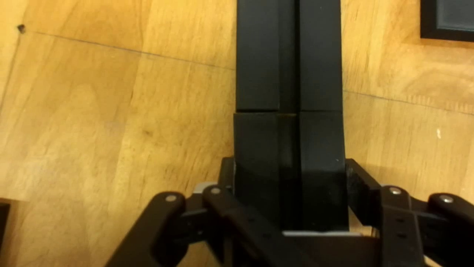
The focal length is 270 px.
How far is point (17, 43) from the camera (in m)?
0.169
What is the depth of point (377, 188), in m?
0.128
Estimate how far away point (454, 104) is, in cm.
18.0
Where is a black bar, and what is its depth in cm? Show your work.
Location: (321, 127)
Endpoints: (301, 171), (344, 170)
Apparent size = √((344 − 301)² + (171 − 170)²) = 43 px
Physical size ≈ 2.5 cm
Distance = focal length × physical size ÷ apparent size = 270 × 2.5 ÷ 43 = 15.7 cm
